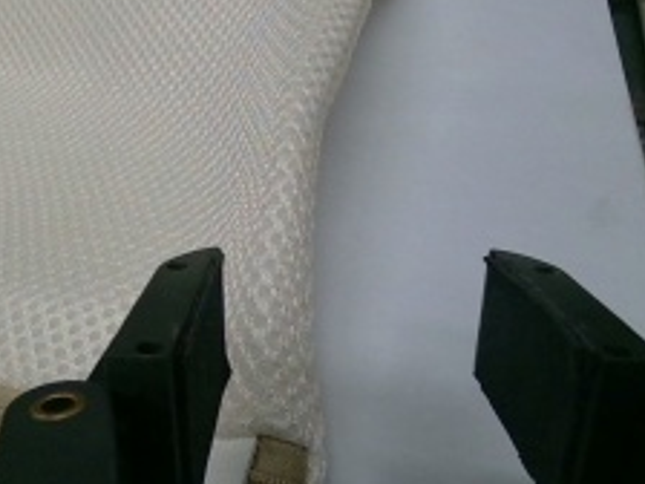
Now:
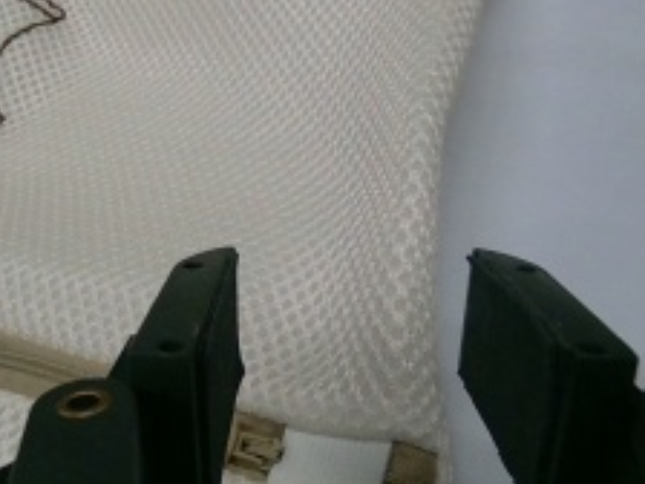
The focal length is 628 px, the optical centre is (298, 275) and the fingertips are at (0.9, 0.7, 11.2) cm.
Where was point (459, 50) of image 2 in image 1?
[335, 42]
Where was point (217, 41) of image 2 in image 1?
[110, 56]
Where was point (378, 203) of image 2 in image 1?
[252, 196]
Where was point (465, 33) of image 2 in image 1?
[341, 27]
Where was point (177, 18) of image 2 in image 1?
[70, 36]
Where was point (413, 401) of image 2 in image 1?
[277, 392]
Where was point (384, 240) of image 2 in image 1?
[252, 229]
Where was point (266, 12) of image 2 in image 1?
[156, 25]
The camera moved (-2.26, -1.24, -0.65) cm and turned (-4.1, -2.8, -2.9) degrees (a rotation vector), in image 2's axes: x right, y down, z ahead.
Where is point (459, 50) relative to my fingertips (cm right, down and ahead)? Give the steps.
In image 1: (335, 42)
Lens distortion: small
With the camera's turn undone = (335, 42) rotated by (4.1, 2.8, 2.9) degrees = (381, -9)
Disparity in x = 381 - 459 = -78 px
Pixels from centre = 381 - 298 = 83 px
Depth = (focal length * move right - pixels from centre * move ahead) / disparity = (628 * (-2.26) - 83 * (-0.65)) / (-78) = (-1419.28 - (-53.95)) / (-78) = -1365.33 / (-78) = 17.5 cm
Right of the camera = (x - centre x) * depth / focal length = (459 - 298) * 17.5 / 628 = 4.5 cm
Down from the camera = (y - centre y) * depth / focal length = (50 - 275) * 17.5 / 628 = -6.3 cm
Offset = (right, down, depth) - fingertips = (4.5, -6.3, 17.5) - (0.9, 0.7, 11.2) = (3.6, -7.0, 6.3) cm
Between the fingers? no
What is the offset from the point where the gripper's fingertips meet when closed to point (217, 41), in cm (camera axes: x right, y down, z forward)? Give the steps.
In image 1: (110, 56)
Lens distortion: small
With the camera's turn undone = (110, 56) rotated by (4.1, 2.8, 2.9) degrees = (151, -1)
Disparity in x = 151 - 217 = -66 px
Pixels from centre = 151 - 298 = -147 px
Depth = (focal length * move right - pixels from centre * move ahead) / disparity = (628 * (-2.26) - (-147) * (-0.65)) / (-66) = (-1419.28 - 95.55) / (-66) = -1514.83 / (-66) = 23.0 cm
Right of the camera = (x - centre x) * depth / focal length = (217 - 298) * 23.0 / 628 = -3.0 cm
Down from the camera = (y - centre y) * depth / focal length = (41 - 275) * 23.0 / 628 = -8.6 cm
Offset = (right, down, depth) - fingertips = (-3.0, -8.6, 23.0) - (0.9, 0.7, 11.2) = (-3.9, -9.3, 11.8) cm
Between the fingers? no
